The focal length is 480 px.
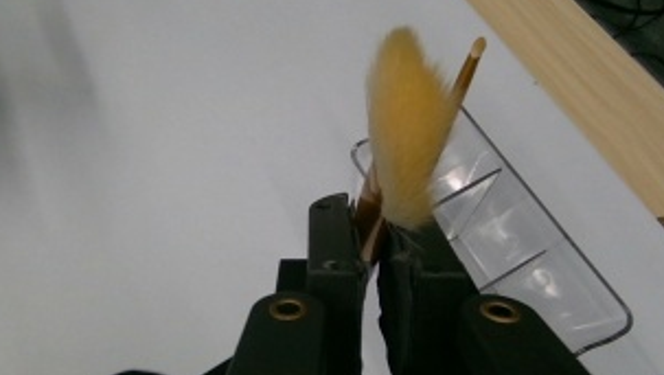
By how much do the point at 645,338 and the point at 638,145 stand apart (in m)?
0.156

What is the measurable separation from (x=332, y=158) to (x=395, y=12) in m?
0.148

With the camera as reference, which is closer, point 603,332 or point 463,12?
point 603,332

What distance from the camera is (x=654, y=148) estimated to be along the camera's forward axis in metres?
0.371

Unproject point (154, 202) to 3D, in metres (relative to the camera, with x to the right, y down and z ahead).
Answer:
(-0.125, 0.011, 0.331)

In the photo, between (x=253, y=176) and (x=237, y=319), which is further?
(x=253, y=176)

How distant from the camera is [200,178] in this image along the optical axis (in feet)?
1.111

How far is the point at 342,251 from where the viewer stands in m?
0.087

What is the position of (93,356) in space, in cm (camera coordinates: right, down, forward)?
(-14.8, 10.5, 28.8)

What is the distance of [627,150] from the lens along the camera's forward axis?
37.0 centimetres

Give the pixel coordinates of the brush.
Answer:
[408,150]

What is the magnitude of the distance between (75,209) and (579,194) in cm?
35.2

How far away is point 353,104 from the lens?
1.189 ft

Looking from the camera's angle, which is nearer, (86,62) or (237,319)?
(237,319)

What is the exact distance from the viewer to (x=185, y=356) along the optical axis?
0.286 metres

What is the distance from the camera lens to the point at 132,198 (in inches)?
13.13

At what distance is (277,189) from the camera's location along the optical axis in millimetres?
333

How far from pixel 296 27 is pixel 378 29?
0.219ft
